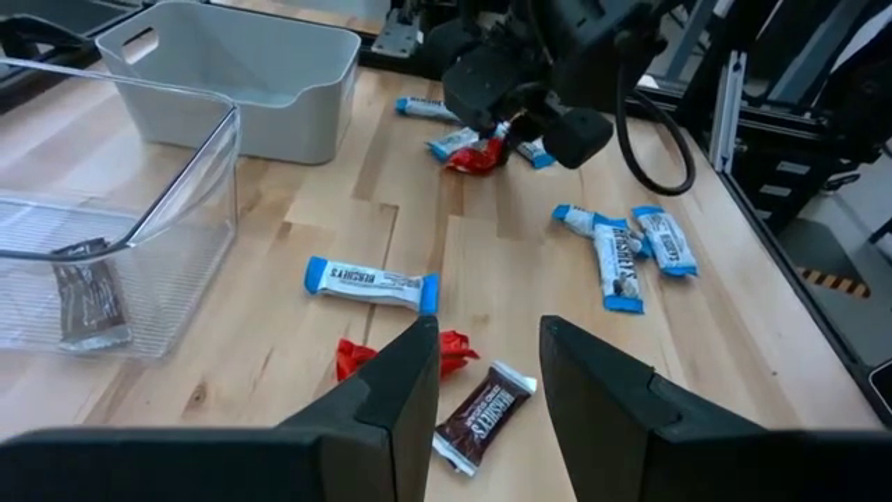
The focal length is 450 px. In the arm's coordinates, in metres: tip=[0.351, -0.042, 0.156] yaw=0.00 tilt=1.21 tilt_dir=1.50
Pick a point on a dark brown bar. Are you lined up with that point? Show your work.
Dark brown bar: at (480, 410)
Spot straight below the gripper: below the picture
Error right in the picture: about 0.034 m
Error up in the picture: about 0.067 m
Picture right, in the arm's axes = (cos(yaw), sin(yaw)) = (cos(0.00), sin(0.00)) = (1.000, 0.000)
Picture up, in the arm's axes = (-sin(yaw), cos(yaw)) = (0.000, 1.000)
Move = error right * picture right + error up * picture up = 0.034 * (1.000, 0.000) + 0.067 * (0.000, 1.000) = (0.034, 0.067) m
Goal = tip + move = (0.351, -0.042) + (0.034, 0.067) = (0.385, 0.025) m
Length of the move = sqrt(0.034^2 + 0.067^2) = 0.075 m
Lined up (within 0.02 m)? 0.075 >= 0.02, so no
